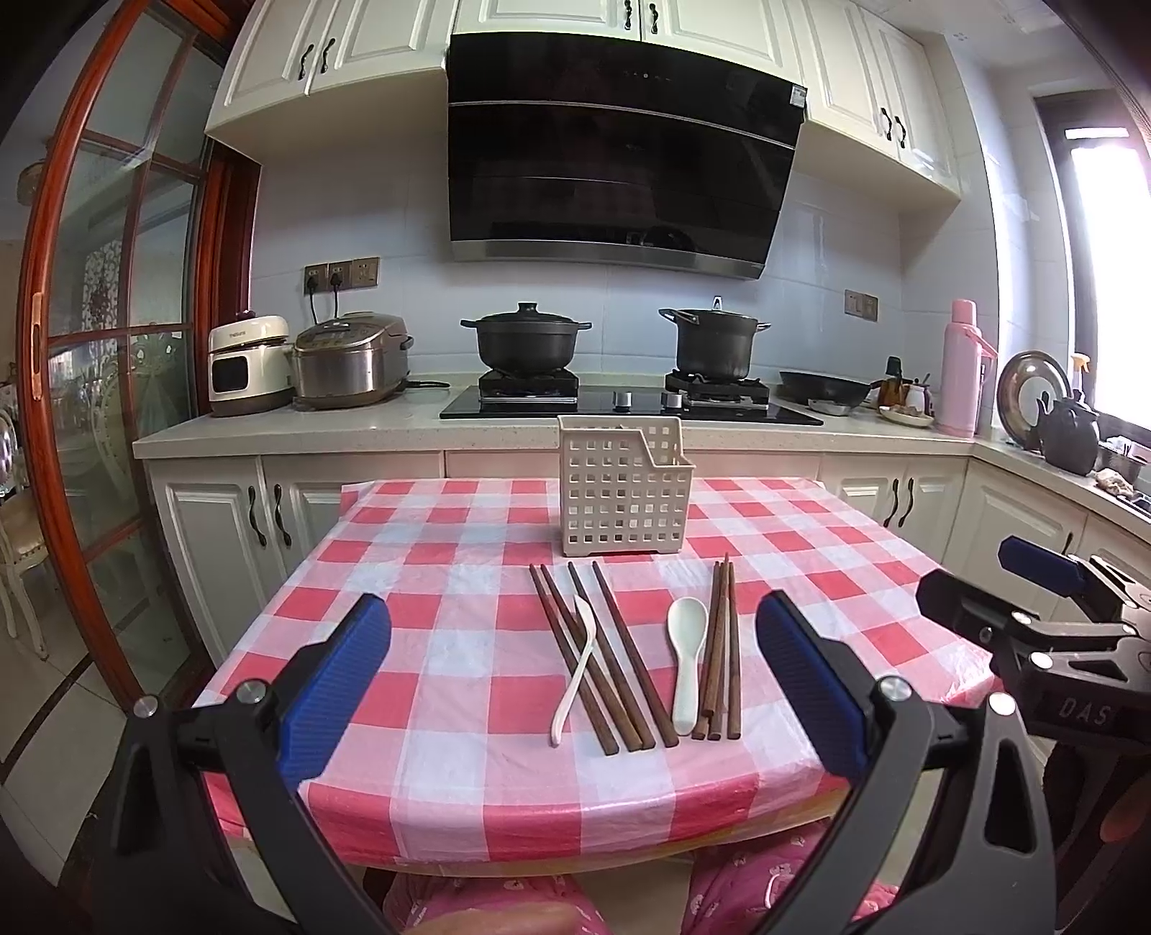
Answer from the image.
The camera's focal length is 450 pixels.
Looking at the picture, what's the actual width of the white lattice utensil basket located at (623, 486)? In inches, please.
5.8 in.
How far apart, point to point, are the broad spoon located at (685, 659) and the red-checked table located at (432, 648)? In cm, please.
20.6 cm.
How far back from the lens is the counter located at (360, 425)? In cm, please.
73.4 cm.
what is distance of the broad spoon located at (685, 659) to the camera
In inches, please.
12.3 in.
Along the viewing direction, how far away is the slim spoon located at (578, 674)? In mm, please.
304 mm.
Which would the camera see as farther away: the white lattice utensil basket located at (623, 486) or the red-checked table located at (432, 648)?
The white lattice utensil basket.
